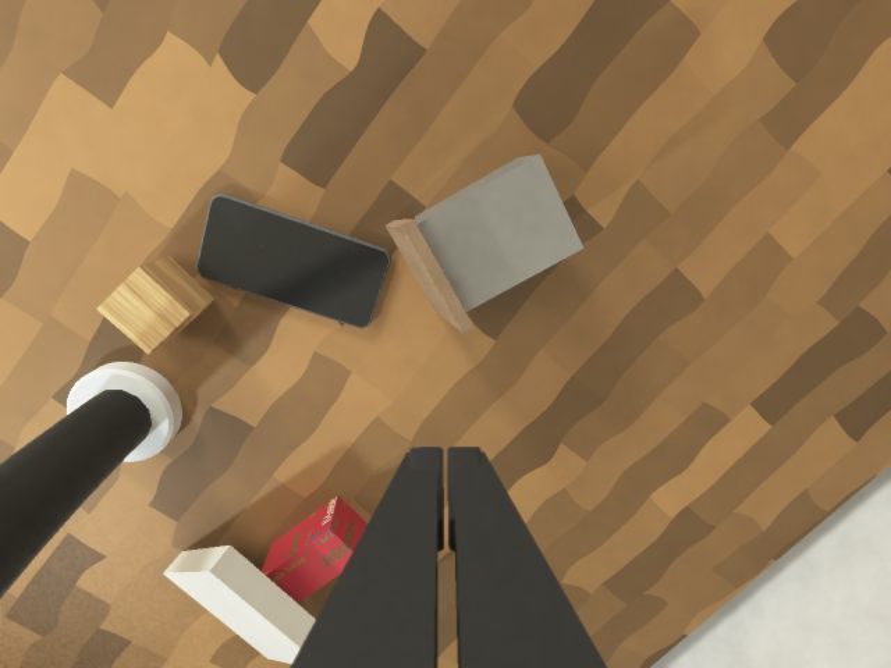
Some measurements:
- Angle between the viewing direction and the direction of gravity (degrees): 18
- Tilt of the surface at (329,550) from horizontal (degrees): 0
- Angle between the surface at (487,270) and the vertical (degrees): 90
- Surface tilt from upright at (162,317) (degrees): 90
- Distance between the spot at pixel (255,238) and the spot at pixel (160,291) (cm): 8.1
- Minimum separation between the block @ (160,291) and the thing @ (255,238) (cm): 0.9
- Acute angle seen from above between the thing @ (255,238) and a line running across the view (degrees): 19
